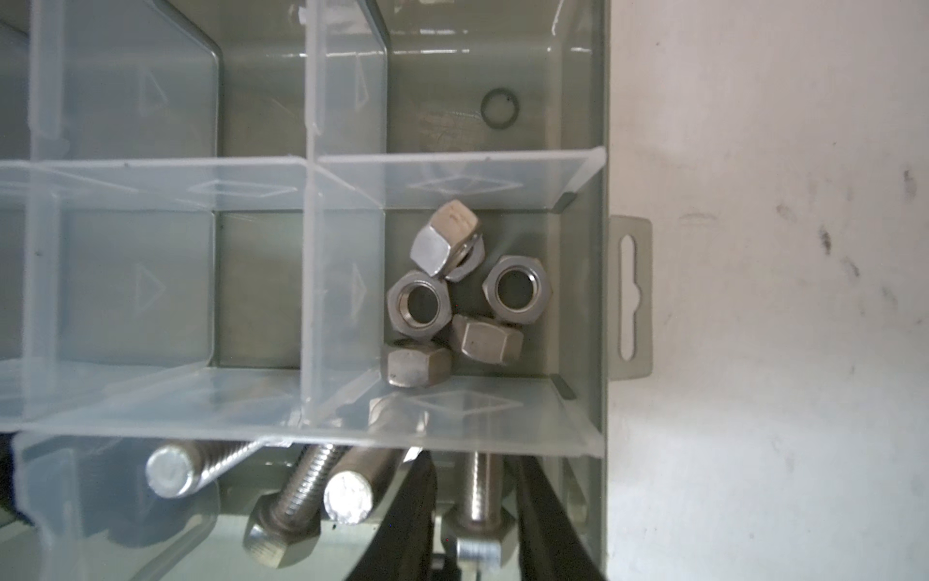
[request] how do i move the hand so it points straight at the silver screw at pixel (185, 465), left/right and up/down
No need to be exact.
[reply] left 74 millimeters, then up 12 millimeters
[request] What distance separates the silver screw at pixel (185, 465) from the camera? No need to be exact.
[reply] about 84 millimeters
